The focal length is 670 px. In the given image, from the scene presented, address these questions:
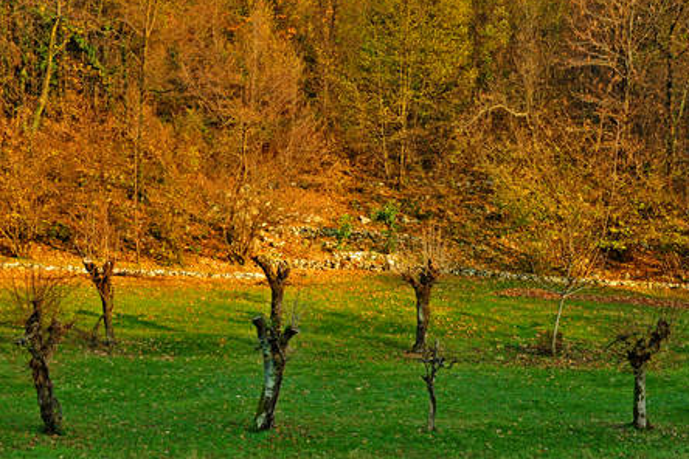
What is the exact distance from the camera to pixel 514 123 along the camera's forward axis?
7141cm

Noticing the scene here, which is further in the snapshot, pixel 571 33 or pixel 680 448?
pixel 571 33

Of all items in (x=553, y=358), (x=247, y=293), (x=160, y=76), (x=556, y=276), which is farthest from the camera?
(x=160, y=76)

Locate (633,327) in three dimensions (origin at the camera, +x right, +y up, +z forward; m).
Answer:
(10.51, -3.58, 24.13)

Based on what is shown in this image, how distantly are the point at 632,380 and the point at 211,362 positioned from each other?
56.6 ft

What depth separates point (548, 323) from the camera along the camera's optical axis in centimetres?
3750

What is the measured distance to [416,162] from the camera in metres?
73.5

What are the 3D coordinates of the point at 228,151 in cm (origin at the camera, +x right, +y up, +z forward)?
(-958, 649, 5607)

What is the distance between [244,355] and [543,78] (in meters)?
55.8

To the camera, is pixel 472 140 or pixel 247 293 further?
pixel 472 140

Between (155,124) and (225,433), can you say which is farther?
(155,124)

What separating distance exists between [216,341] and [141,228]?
23813 millimetres

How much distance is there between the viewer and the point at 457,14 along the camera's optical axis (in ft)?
232

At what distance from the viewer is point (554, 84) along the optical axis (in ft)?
244

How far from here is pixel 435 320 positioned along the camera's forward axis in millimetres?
38126

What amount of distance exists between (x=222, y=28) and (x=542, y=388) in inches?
2319

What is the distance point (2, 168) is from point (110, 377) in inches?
1286

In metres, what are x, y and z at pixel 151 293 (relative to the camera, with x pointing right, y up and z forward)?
(-12.04, -4.02, 41.91)

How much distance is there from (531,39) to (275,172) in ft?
115

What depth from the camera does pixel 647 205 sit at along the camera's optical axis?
2218 inches

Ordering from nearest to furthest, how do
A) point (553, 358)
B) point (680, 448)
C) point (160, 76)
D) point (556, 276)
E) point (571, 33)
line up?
point (680, 448) < point (553, 358) < point (556, 276) < point (160, 76) < point (571, 33)

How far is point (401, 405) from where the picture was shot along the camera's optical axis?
2268 cm

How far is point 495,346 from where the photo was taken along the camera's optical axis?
32481 mm
